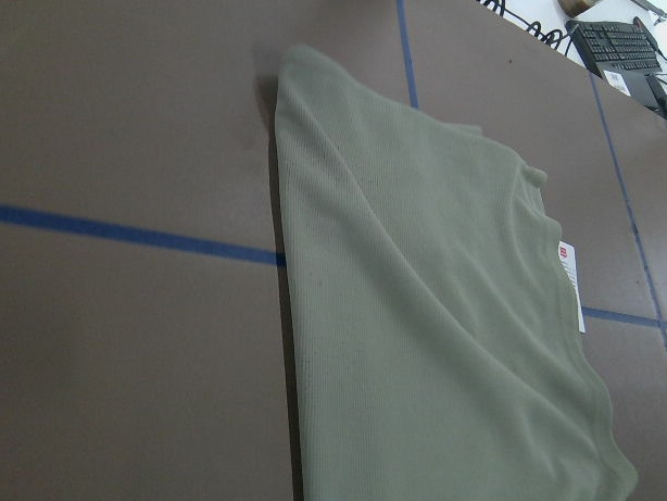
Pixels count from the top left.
Looking at this photo, would you say the surface at 378,467 is nearer to the camera than the shirt at 440,318? Answer in JSON. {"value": true}
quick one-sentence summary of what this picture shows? A pale green ribbed piece of fabric, possibly a garment, lies on a brown surface marked with blue lines, with a white tag beside it and a black keyboard in the top right corner.
Of the surface at 386,335 and the surface at 356,16, which lies nearer to the camera? Answer in JSON. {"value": "surface at 386,335"}
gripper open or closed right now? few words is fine Can't tell, no gripper in view
The surface at 26,193 further away than the surface at 253,247? Answer in JSON. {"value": false}
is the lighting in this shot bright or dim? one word Dim
